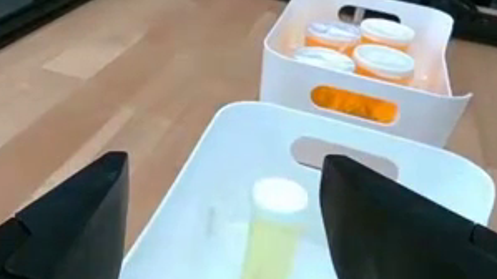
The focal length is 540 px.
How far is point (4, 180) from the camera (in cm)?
34.6
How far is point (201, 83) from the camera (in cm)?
49.7
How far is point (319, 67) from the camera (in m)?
0.355
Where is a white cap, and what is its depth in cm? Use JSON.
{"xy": [379, 58], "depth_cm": 40.6}
